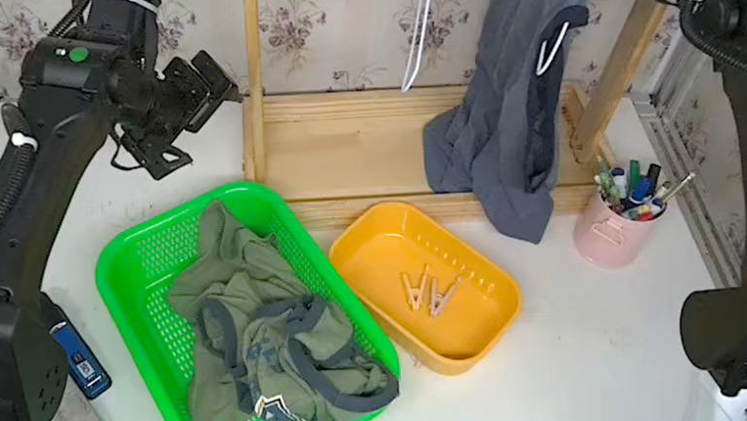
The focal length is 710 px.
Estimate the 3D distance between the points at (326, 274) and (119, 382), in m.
0.296
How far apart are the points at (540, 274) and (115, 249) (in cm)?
59.5
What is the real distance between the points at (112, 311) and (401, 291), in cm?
38.9
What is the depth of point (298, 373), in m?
0.804
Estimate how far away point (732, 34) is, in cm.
56.3
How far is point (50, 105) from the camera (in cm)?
56.1
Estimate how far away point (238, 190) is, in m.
0.978
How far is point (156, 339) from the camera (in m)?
0.946
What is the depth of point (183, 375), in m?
0.914
